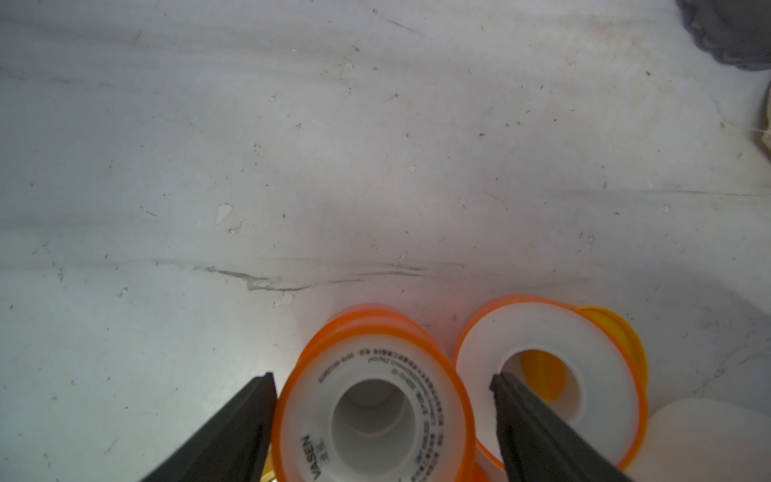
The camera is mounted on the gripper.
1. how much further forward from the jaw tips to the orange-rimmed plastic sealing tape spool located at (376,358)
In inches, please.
0.3 inches or so.
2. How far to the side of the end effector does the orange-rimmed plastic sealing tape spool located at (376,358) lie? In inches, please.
0.1 inches to the left, roughly.
